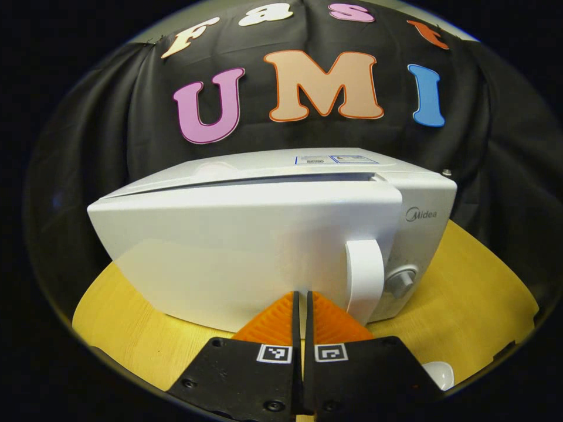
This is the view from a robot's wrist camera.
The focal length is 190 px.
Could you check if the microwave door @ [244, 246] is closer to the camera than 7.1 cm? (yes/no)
No.

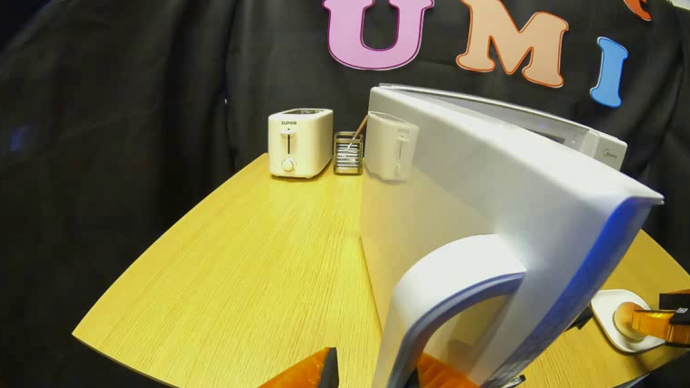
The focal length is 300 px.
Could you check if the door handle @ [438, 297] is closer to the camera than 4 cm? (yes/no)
No.

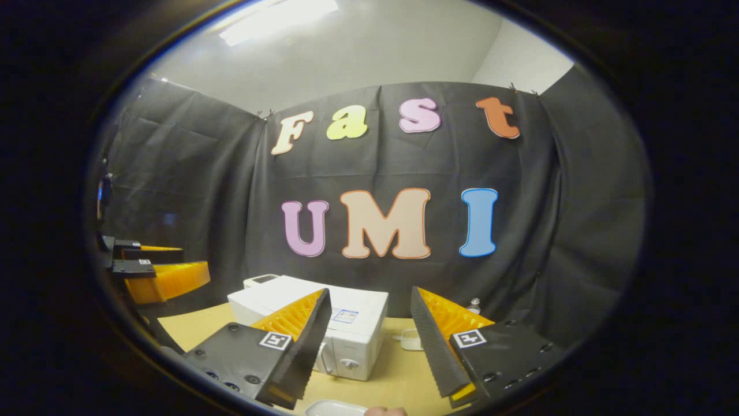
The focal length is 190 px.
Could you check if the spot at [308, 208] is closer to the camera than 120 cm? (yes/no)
Yes.

